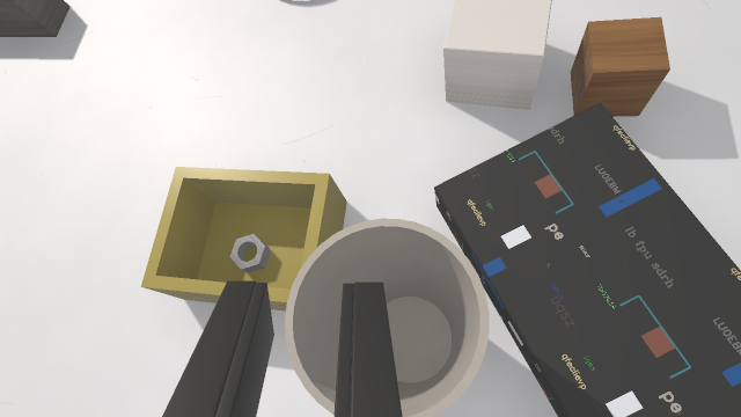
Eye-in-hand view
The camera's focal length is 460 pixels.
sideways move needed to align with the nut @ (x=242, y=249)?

Left by 6.5 cm

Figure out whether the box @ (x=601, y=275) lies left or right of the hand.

Right

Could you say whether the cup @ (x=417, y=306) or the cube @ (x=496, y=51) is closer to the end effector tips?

The cup

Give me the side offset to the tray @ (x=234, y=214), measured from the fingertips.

Left by 7.4 cm

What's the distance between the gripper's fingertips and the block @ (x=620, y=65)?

Roughly 22.5 cm

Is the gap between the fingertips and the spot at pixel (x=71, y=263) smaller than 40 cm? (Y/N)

Y

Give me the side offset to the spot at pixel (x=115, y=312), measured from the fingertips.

Left by 14.7 cm

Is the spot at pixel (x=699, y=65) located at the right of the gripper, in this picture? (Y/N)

Y

